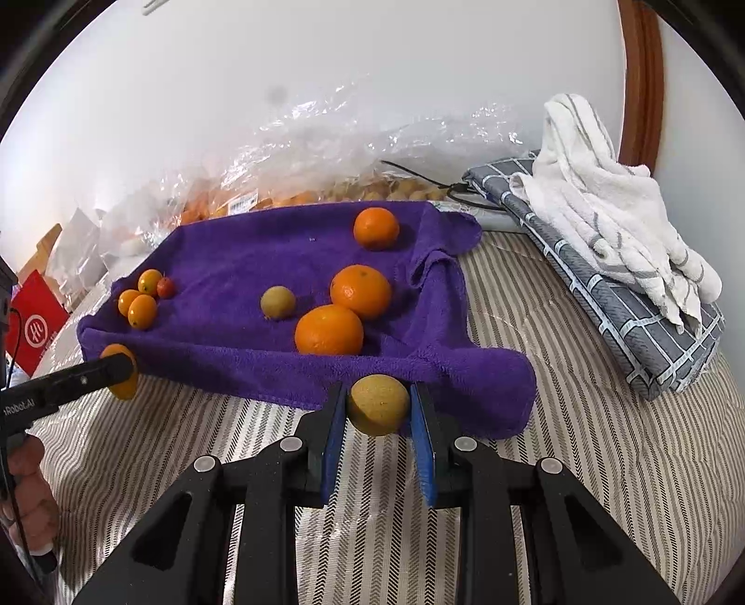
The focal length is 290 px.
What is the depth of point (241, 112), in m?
0.335
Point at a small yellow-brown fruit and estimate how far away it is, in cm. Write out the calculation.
Pixel: (378, 403)
Endpoints: (378, 374), (378, 436)
Span in pixels = 436 - 374 = 62 px
True span ~ 2.5 cm
Distance from the camera = focal length * true span / span in pixels = 290 * 2.5 / 62 = 11.7 cm
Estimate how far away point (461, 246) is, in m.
0.257
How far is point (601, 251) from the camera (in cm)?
16.9
